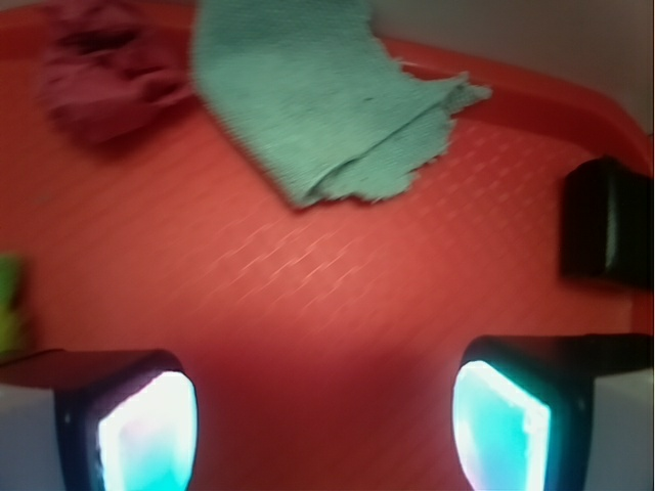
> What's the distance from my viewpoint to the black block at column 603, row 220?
approx. 119 millimetres
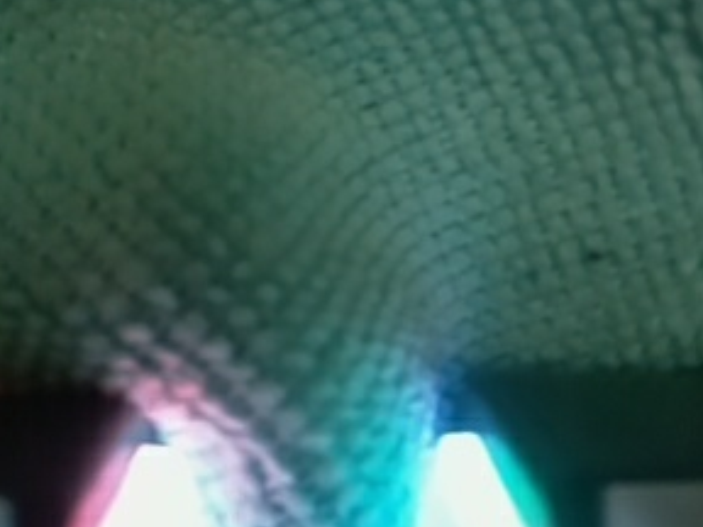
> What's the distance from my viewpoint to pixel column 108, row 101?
approx. 58 millimetres
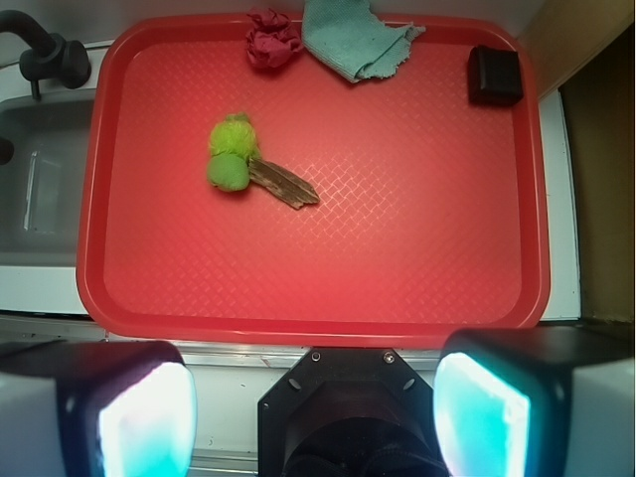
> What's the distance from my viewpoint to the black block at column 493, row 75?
approx. 279 millimetres
